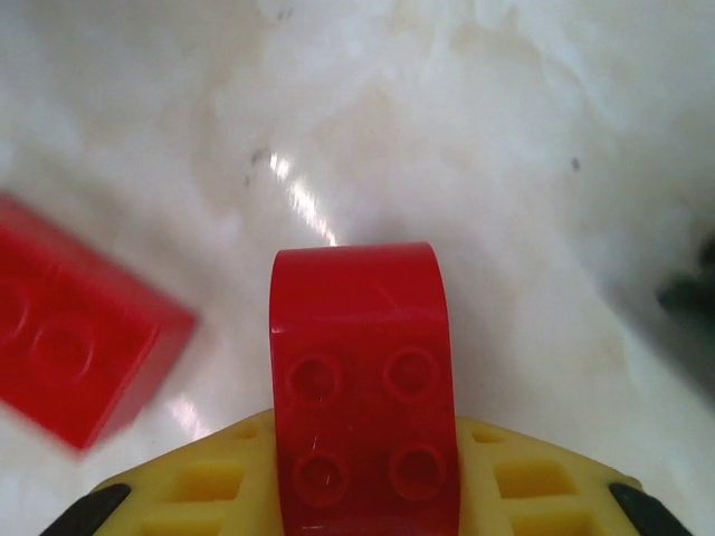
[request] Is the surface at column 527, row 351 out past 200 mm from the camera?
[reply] No.
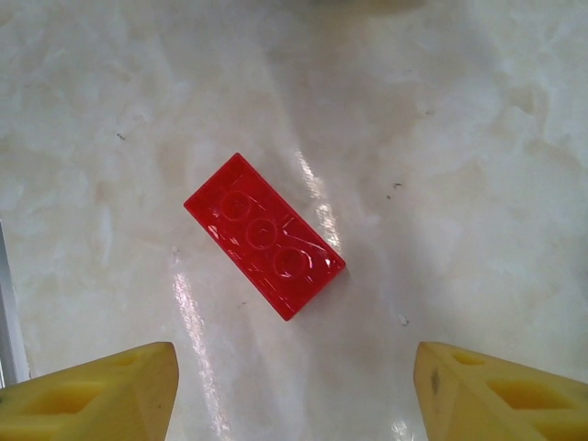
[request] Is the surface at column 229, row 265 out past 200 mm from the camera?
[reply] No.
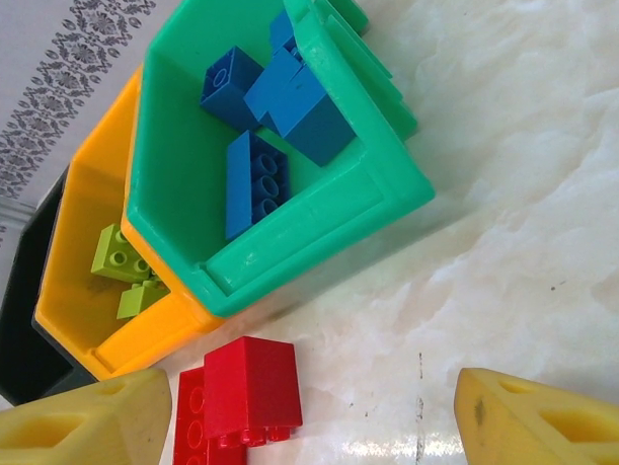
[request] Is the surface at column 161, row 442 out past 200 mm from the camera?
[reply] No.
